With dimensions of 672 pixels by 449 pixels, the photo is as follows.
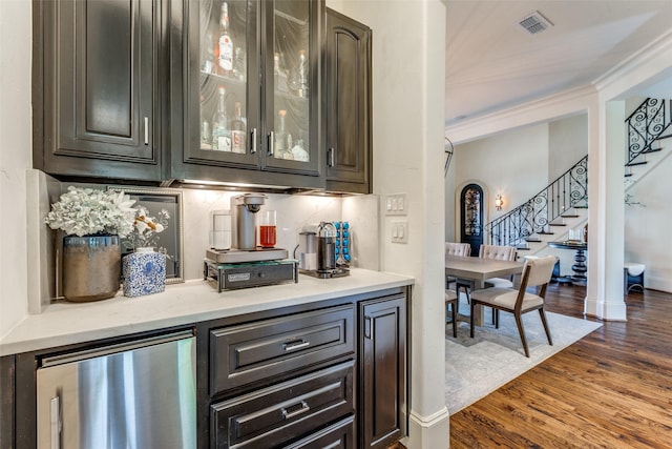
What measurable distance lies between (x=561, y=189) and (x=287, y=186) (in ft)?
28.6

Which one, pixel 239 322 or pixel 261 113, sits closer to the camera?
pixel 239 322

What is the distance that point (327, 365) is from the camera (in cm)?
146

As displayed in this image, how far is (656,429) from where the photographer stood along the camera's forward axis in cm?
192

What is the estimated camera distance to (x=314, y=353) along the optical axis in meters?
1.41

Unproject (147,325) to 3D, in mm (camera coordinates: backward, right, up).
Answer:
(-1035, -633, -338)

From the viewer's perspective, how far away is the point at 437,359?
5.83ft

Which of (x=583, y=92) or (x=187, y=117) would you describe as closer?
(x=187, y=117)

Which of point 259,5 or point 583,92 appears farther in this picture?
point 583,92

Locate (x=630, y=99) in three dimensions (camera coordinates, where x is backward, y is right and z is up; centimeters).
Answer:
(-654, 624, 265)

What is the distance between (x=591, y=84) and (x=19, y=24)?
18.5ft

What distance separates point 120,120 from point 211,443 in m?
1.33

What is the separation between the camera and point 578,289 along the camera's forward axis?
5.78 metres

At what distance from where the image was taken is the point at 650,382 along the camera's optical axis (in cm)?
246

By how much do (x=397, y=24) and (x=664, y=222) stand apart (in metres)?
6.80

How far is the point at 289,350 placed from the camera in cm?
133

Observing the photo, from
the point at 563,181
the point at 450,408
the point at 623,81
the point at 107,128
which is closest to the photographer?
the point at 107,128

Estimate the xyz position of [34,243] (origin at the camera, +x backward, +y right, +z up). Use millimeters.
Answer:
(-1118, -1094, -69)

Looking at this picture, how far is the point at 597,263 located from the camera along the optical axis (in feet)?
13.4

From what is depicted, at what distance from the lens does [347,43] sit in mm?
1971

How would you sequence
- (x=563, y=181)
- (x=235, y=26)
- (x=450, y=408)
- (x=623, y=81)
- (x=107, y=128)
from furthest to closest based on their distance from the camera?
(x=563, y=181), (x=623, y=81), (x=450, y=408), (x=235, y=26), (x=107, y=128)

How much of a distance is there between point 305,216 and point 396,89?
3.28 ft

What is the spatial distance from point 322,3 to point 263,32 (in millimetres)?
461
